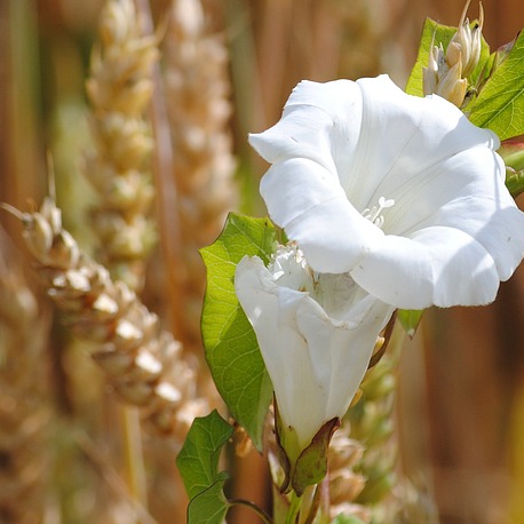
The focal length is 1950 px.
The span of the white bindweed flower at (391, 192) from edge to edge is 0.04 m.
